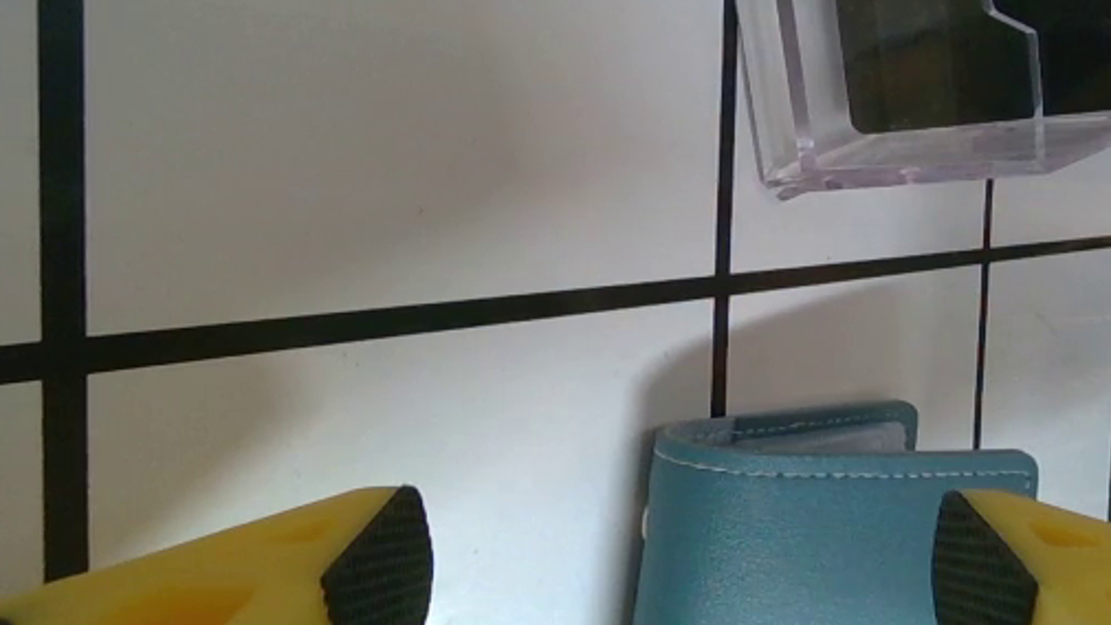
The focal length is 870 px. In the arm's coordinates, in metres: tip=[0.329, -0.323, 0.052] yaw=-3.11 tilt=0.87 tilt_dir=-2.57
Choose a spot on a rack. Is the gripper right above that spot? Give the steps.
Rack: pixel (762, 9)
Where the gripper would land: (468, 440)
Offset right in the picture ≈ 0.061 m
Offset up in the picture ≈ 0.067 m
Picture right, in the arm's axes = (cos(yaw), sin(yaw)) = (cos(-3.11), sin(-3.11)) = (-1.000, -0.032)
Picture up, in the arm's axes = (-sin(yaw), cos(yaw)) = (0.032, -1.000)
Move = offset right × picture right + offset up × picture up = 0.061 × (-1.000, -0.032) + 0.067 × (0.032, -1.000) = (-0.059, -0.069) m
New position = tip + move = (0.329, -0.323) + (-0.059, -0.069) = (0.270, -0.392) m
Distance to move = √((-0.059)² + (-0.069)²) = 0.091 m
Lined up (within 0.02 m)? 0.091 ≥ 0.02, so no
